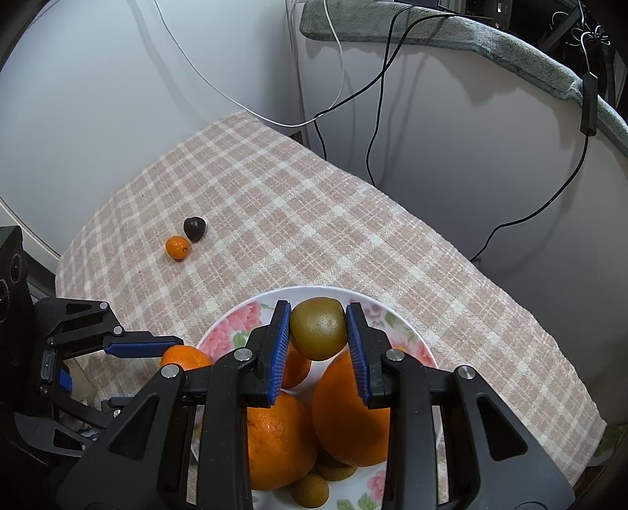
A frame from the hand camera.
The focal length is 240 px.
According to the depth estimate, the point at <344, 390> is 104 millimeters from the camera.
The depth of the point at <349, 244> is 220 millimeters.
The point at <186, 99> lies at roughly 313 millimeters from the camera.
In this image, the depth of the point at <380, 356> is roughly 79 millimeters.
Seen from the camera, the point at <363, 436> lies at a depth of 88 millimeters.
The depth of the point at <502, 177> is 242 millimeters.
